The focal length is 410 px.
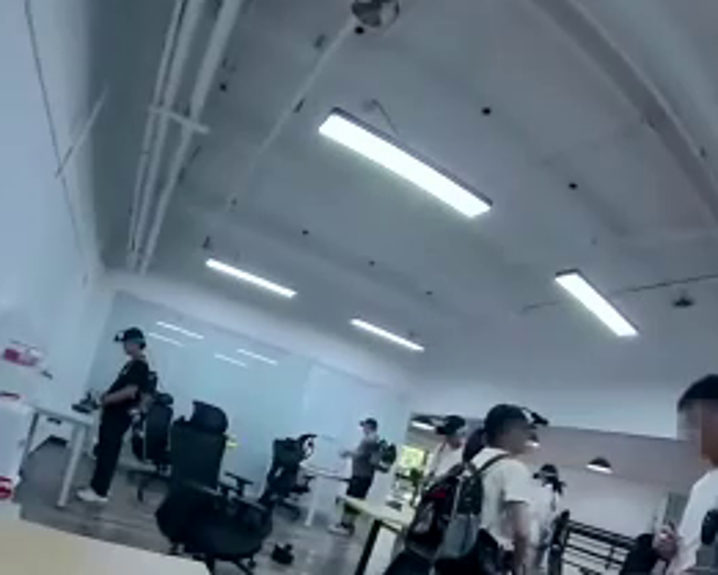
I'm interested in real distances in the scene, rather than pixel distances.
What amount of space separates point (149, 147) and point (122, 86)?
0.502 meters

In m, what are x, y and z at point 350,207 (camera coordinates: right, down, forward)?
(-0.070, -0.826, 4.495)

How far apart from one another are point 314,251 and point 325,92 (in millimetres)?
2338

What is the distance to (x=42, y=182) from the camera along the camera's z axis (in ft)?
5.213

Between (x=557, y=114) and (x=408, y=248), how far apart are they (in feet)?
7.968

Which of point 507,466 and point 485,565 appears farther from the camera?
point 507,466

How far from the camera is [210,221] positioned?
4761 mm

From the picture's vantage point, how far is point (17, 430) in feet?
4.493

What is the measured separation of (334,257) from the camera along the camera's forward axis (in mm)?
5282

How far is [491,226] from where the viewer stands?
4234 millimetres

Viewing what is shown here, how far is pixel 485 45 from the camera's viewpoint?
2.514 metres

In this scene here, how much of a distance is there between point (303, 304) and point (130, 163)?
2501mm

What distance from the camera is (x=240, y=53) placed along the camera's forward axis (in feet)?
9.384

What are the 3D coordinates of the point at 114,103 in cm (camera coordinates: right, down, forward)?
(-151.6, -133.0, 243.9)

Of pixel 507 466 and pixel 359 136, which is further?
pixel 359 136

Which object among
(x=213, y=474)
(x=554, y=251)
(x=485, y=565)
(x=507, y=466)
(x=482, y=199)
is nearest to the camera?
(x=485, y=565)

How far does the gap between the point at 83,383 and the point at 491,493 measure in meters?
4.036

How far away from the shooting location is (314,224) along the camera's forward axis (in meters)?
4.978

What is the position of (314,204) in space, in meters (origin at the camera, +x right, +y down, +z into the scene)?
(-0.446, -0.893, 4.591)

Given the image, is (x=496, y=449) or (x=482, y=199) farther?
(x=482, y=199)

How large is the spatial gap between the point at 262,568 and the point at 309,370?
248.7 centimetres

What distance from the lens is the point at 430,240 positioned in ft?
15.570

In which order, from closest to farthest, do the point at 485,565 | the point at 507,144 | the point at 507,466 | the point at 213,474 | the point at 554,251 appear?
1. the point at 485,565
2. the point at 507,466
3. the point at 213,474
4. the point at 507,144
5. the point at 554,251
